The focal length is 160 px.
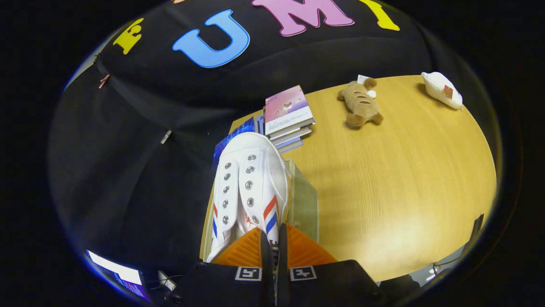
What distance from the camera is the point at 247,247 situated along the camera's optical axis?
94 millimetres

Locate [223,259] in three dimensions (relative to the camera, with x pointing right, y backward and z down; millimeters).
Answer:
(-33, -76, 78)

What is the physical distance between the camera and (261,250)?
3.58 inches

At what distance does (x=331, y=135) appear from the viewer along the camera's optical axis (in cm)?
49.1

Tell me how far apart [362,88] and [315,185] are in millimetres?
433

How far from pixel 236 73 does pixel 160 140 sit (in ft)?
2.21

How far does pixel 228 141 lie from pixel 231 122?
356 mm

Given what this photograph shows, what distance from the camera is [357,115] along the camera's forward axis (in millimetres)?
408

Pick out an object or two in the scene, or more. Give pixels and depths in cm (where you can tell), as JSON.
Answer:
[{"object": "lit screen", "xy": [117, 275]}, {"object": "brown plush toy", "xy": [360, 105], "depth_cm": 41.4}, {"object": "clear storage box", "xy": [304, 203]}, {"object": "white canvas shoe", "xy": [248, 187], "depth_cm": 13.7}, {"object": "wooden table", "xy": [395, 187], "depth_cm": 28.5}]

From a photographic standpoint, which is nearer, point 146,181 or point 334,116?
point 334,116

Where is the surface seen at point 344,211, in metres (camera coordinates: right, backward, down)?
(0.175, -0.326, 0.158)

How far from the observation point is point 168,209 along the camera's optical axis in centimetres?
73.2

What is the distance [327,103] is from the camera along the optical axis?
0.60 m

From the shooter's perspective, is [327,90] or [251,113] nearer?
[327,90]

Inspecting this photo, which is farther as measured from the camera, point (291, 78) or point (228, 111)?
point (228, 111)

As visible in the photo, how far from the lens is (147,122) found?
0.77 metres

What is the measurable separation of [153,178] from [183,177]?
0.21 m

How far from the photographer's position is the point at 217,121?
97.3cm
